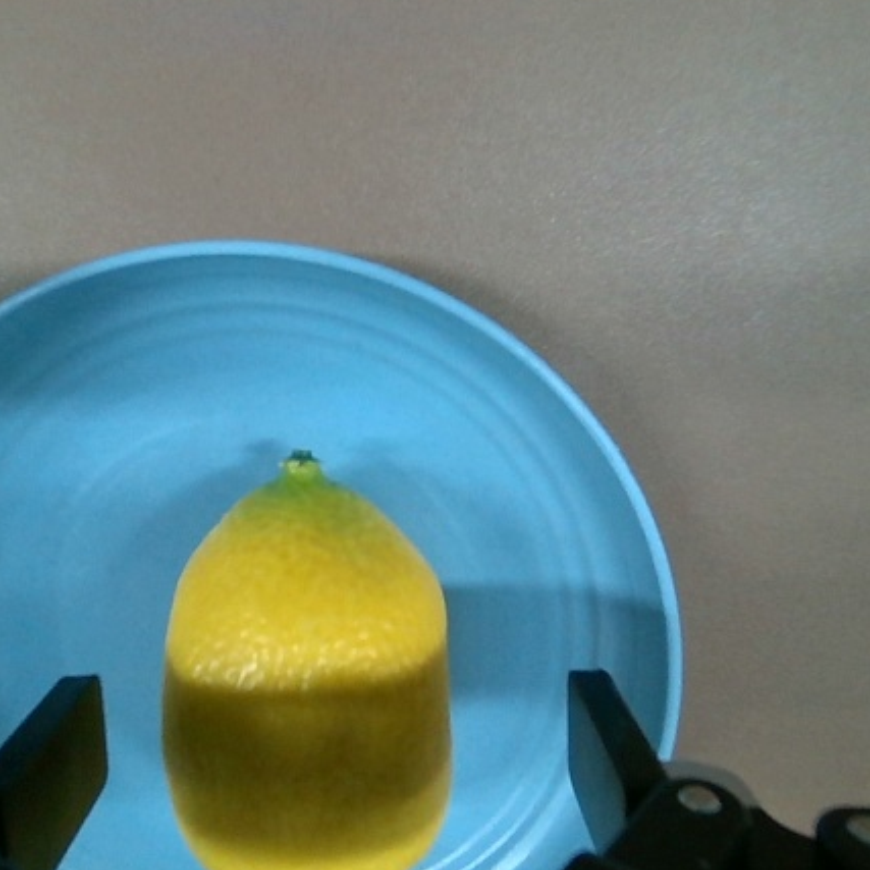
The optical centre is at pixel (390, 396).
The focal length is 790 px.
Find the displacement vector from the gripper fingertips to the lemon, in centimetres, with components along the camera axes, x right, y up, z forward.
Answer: [-0.4, 1.2, -2.7]
